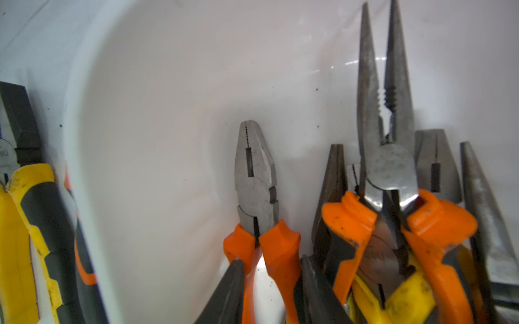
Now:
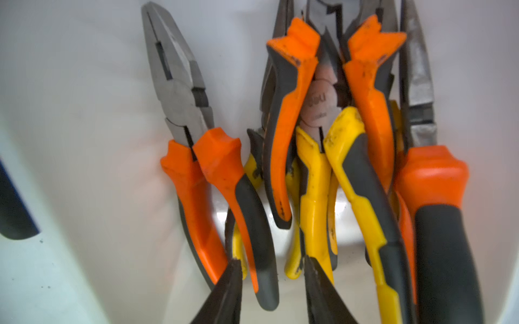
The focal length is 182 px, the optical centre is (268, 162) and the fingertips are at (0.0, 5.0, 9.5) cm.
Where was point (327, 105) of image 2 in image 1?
[387, 266]
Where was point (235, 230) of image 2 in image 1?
out of view
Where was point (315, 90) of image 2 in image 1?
[371, 245]
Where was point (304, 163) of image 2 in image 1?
[363, 314]
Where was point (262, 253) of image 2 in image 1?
out of view
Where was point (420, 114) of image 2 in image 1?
[506, 292]
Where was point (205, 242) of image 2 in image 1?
out of view
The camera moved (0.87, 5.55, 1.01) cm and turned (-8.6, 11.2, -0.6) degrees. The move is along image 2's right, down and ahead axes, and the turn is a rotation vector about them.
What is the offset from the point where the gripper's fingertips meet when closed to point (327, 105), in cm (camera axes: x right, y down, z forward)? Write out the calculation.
Match in image 1: (387, 266)
Lens distortion: small
Without the rotation = (387, 266) rotated by (8.6, -11.2, 0.6) degrees = (335, 226)
Shift in y = 226 − 105 = 121 px
Pixels from centre = 226 − 162 = 64 px
Depth = (focal length × move down − pixels from centre × move ahead) / shift = (182 × 5.55 − 64 × 1.01) / 121 = (1010.1 − 64.64) / 121 = 945.46 / 121 = 7.8 cm
Right of the camera = (x − centre x) × depth / focal length = (327 − 268) × 7.8 / 182 = 2.5 cm
Down from the camera = (y − centre y) × depth / focal length = (105 − 162) × 7.8 / 182 = -2.4 cm
From the fingertips = (right, down, depth) − fingertips = (2.5, -2.4, 7.8) − (0.0, 5.0, 9.5) = (2.5, -7.4, -1.7) cm
Is that point where the fingertips would close? no
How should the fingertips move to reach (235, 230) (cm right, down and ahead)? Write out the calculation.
Match in image 1: out of view, so can't triangulate
Estimated depth ≈ 11.0 cm
Right of the camera ≈ -2.0 cm
Down from the camera ≈ 3.9 cm
From the fingertips = (right, down, depth) − fingertips = (-2.0, 3.9, 11.0) − (0.0, 5.0, 9.5) = (-2.0, -1.1, 1.5) cm
Is that point where the fingertips would close? no
